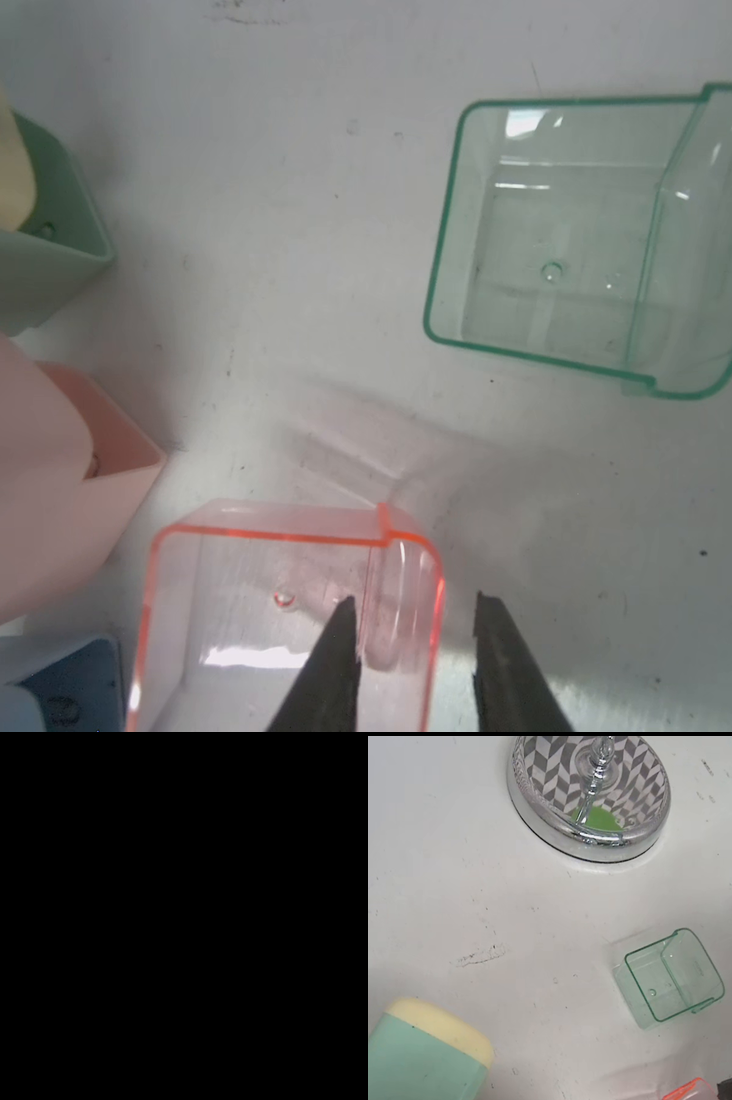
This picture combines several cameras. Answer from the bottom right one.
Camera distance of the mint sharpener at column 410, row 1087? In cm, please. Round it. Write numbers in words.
fifteen centimetres
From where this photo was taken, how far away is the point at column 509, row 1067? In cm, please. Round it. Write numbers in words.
twenty-five centimetres
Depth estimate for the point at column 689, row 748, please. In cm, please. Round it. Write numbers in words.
forty-eight centimetres
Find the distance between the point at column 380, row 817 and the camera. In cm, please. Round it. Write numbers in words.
thirty-two centimetres
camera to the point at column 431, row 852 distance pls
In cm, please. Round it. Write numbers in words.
thirty-two centimetres
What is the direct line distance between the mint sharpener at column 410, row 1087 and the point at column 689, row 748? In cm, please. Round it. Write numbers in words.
forty-five centimetres
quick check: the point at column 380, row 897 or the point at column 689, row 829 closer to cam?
the point at column 380, row 897
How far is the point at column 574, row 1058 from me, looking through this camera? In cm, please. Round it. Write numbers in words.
twenty-six centimetres
